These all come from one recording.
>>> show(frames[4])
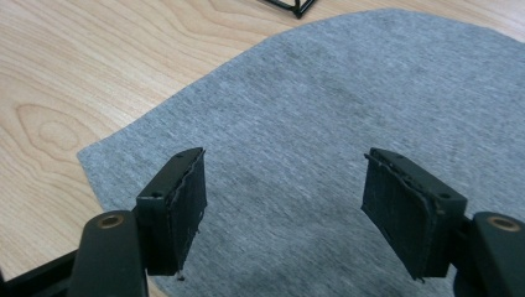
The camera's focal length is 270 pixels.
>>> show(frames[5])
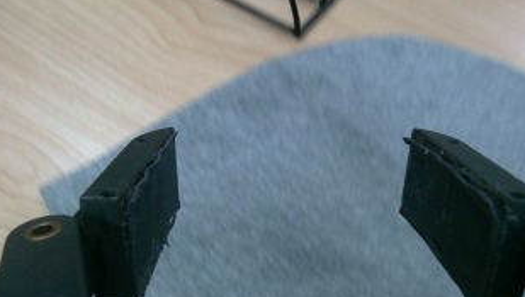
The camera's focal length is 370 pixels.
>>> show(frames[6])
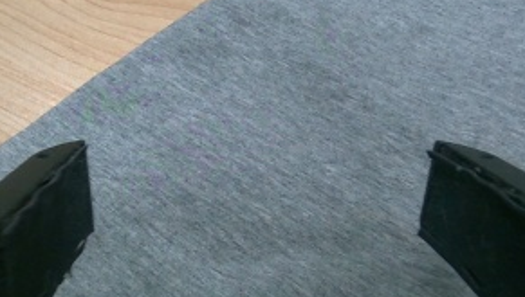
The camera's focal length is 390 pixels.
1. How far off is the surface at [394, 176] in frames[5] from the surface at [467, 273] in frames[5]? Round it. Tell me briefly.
Roughly 4 inches in a straight line.
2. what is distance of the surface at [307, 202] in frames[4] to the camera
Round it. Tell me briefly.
Close to 5 inches.
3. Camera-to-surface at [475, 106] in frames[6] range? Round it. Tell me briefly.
Close to 6 inches.
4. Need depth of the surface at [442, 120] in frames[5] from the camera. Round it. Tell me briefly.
Looks like 7 inches.
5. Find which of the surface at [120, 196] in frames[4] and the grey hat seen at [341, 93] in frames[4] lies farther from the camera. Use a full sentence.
The grey hat seen at [341, 93] in frames[4] is more distant.
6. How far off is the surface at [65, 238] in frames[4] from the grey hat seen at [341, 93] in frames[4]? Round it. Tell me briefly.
Roughly 6 inches.
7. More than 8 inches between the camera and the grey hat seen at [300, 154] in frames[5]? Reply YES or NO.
NO
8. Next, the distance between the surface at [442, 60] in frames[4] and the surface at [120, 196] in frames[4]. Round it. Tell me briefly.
They're about 7 inches apart.
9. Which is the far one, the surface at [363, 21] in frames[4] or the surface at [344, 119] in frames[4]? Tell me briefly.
The surface at [363, 21] in frames[4], by depth.
